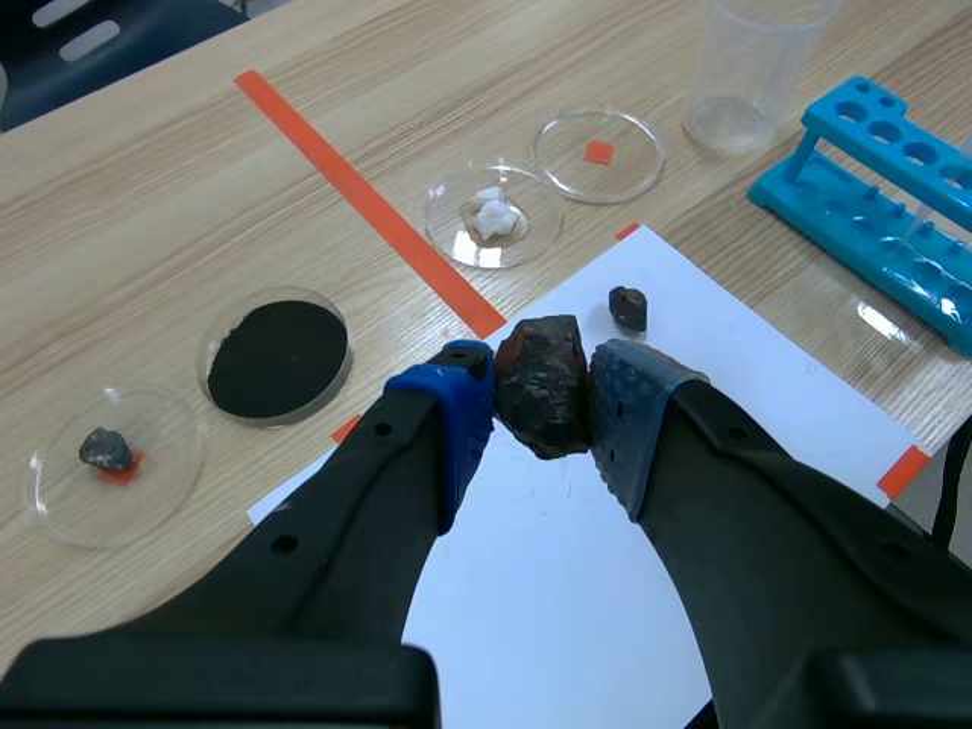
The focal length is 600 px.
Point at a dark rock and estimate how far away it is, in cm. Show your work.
Location: (541, 363)
Edges: (537, 320), (543, 459)
Apparent size = sqrt((543 - 537)^2 + (459 - 320)^2) = 139 px
True size ≈ 3.4 cm
Distance = focal length * true size / apparent size = 600 * 3.4 / 139 = 14.7 cm
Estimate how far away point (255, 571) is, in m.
0.072
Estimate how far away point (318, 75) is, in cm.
48.0
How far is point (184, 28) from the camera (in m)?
0.995
